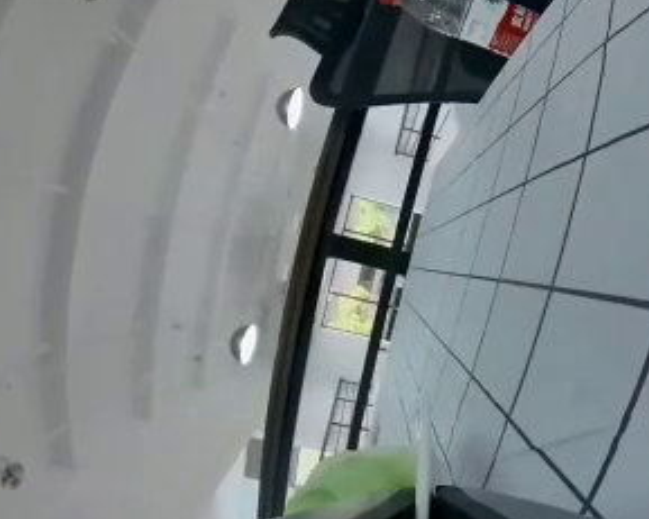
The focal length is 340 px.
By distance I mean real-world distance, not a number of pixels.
### Please determine how far apart point (591, 255) and point (600, 210) are.
2.0cm

### Please determine how far apart point (333, 75) and point (479, 392) are.
(a) 70.0cm
(b) 34.8cm
(c) 17.3cm
a

### Please determine how far apart point (158, 317) and point (174, 324) are.
(a) 15.0cm
(b) 31.0cm
(c) 7.3cm
(d) 63.9cm
b

### how far past point (600, 210) is point (479, 392), depth-wise
(a) 7.2cm
(b) 3.7cm
a

### what depth is point (333, 75) at
(a) 69.6cm
(b) 31.8cm
a

### Compute the depth of point (591, 255) in camera coordinates.
(a) 27.0cm
(b) 16.9cm
(c) 10.6cm
(d) 6.7cm
c

### Does the gap between the lens and point (436, 380) exceed 60cm?
(a) Yes
(b) No
b

